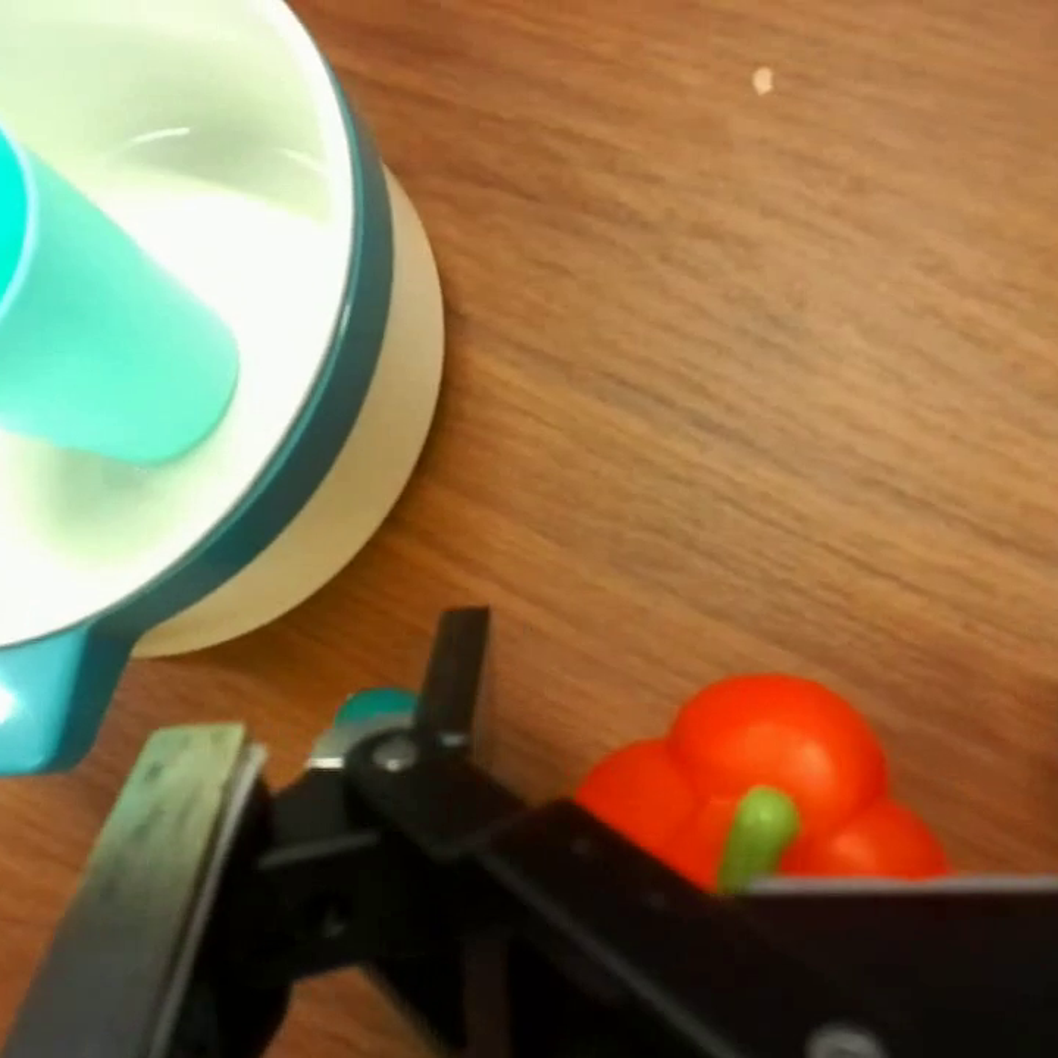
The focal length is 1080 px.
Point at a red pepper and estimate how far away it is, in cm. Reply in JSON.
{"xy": [766, 739], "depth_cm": 15.8}
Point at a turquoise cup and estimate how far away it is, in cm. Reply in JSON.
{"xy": [68, 321], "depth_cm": 16.9}
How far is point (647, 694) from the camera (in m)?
0.20
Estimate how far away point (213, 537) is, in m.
0.15
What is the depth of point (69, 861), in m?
0.22
